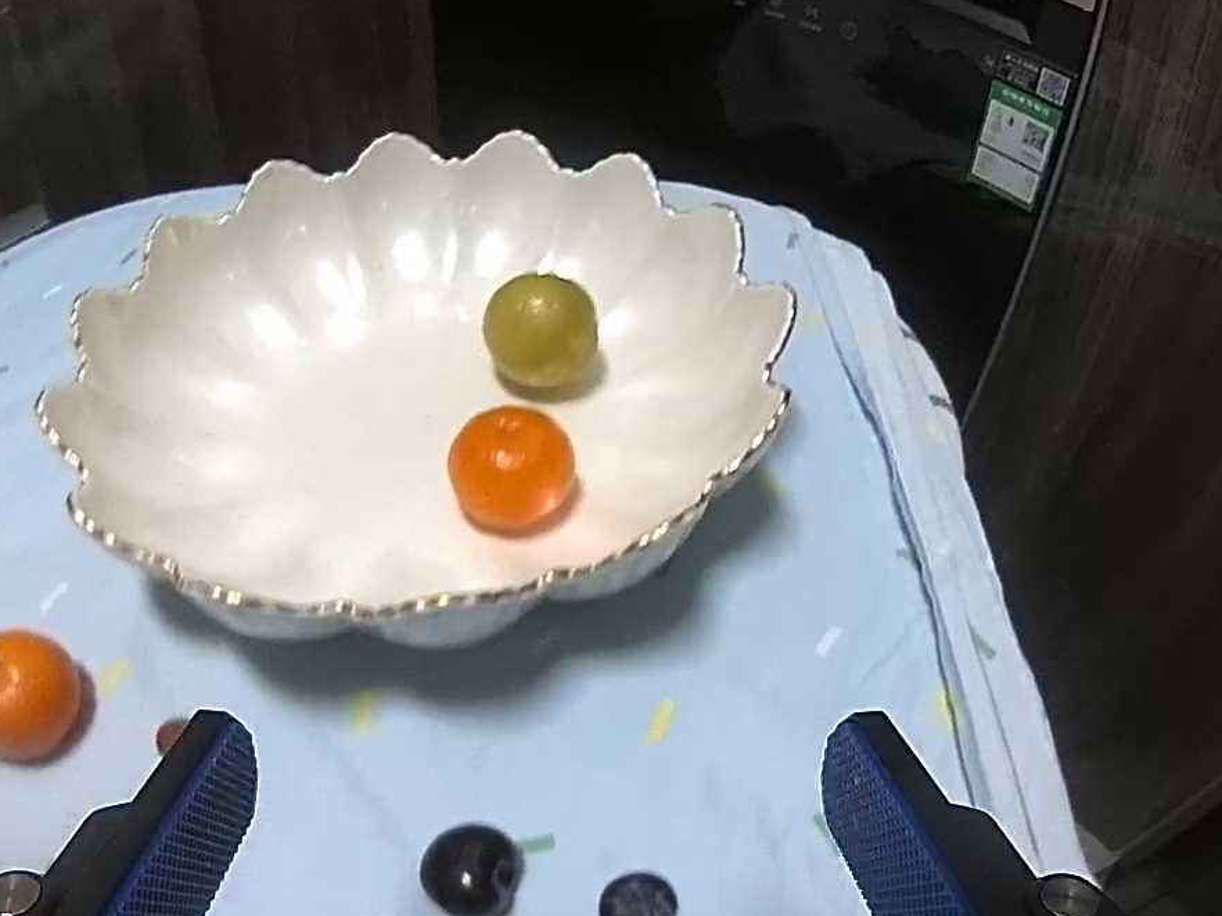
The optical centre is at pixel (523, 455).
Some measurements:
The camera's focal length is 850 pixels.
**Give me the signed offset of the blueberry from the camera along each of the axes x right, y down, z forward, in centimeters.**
(2.6, 11.6, 20.8)

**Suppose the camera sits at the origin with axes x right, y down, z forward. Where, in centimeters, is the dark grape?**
(-1.8, 10.4, 21.0)

